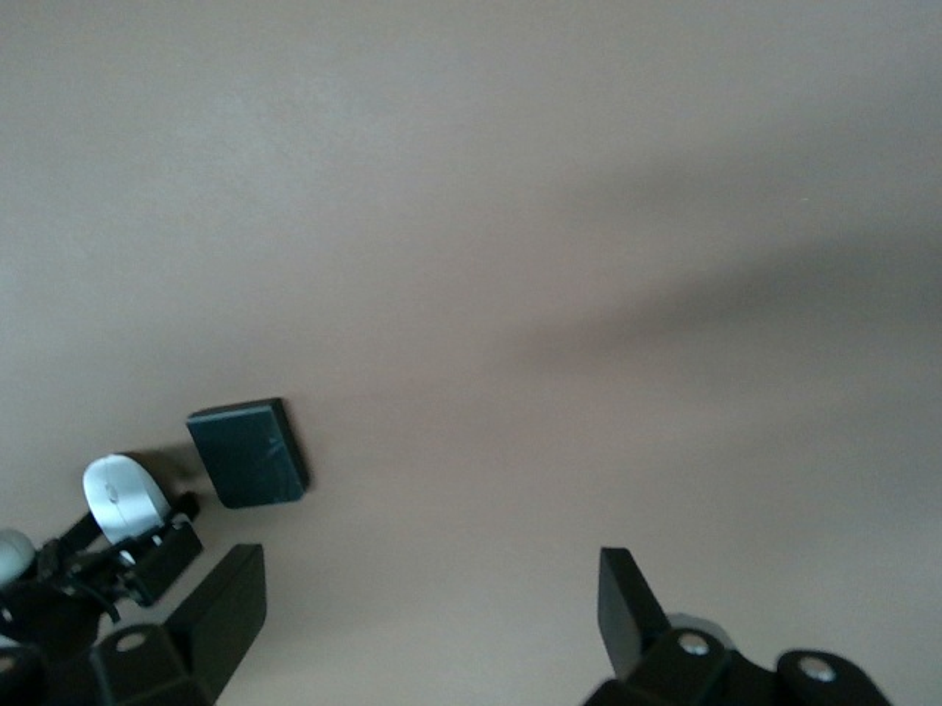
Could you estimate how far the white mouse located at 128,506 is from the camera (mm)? ~427mm.
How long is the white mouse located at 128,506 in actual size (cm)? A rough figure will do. ~6cm.
